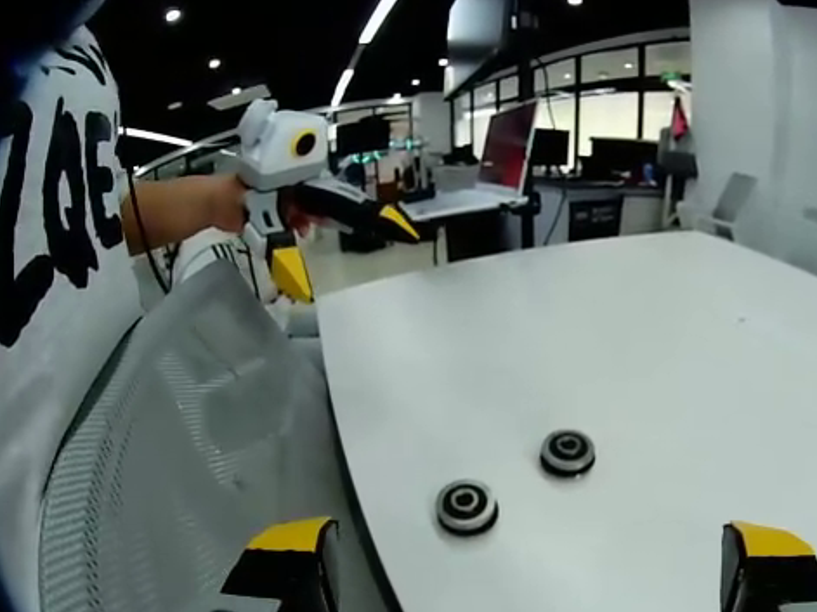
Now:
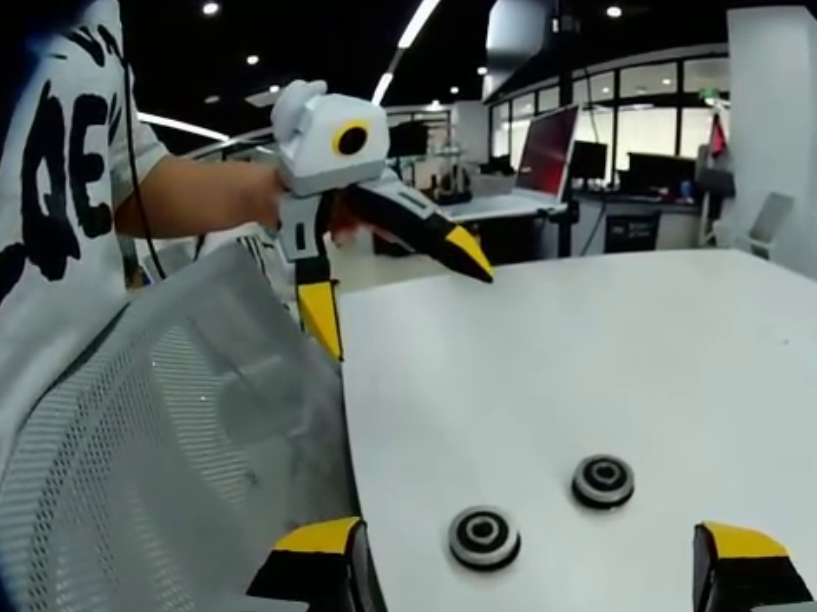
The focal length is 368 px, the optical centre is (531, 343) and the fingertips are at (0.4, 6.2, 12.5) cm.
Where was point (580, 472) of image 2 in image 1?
[546, 445]
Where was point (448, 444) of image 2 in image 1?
[427, 427]
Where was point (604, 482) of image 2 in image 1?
[568, 453]
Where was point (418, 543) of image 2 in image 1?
[408, 514]
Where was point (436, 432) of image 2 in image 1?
[415, 417]
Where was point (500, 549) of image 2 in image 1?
[481, 515]
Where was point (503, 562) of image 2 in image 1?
[484, 527]
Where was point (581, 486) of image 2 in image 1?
[548, 457]
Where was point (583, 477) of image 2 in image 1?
[549, 450]
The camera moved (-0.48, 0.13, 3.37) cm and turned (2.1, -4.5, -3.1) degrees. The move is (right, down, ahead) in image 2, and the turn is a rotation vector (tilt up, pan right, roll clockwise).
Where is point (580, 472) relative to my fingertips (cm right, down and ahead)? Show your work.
Match in image 1: (546, 445)
Lens distortion: too large to triangulate
Depth ≈ 24.3 cm
Right of the camera ≈ 3.4 cm
Down from the camera ≈ 9.0 cm
From the fingertips = (right, down, depth) - fingertips = (3.4, 9.0, 24.3) - (0.4, 6.2, 12.5) = (3.0, 2.8, 11.8) cm
Between the fingers? no
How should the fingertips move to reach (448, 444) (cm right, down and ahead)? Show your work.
Match in image 1: (427, 427)
Lens distortion: small
With the camera's turn undone = (427, 427) rotated by (-2.1, 4.5, 3.1) degrees = (452, 435)
Parallax in y = 435 - 444 = -9 px, too small to triangulate
Depth ≈ 28.8 cm
Right of the camera ≈ -6.8 cm
Down from the camera ≈ 8.3 cm
From the fingertips = (right, down, depth) - fingertips = (-6.8, 8.3, 28.8) - (0.4, 6.2, 12.5) = (-7.2, 2.1, 16.3) cm
Between the fingers? no
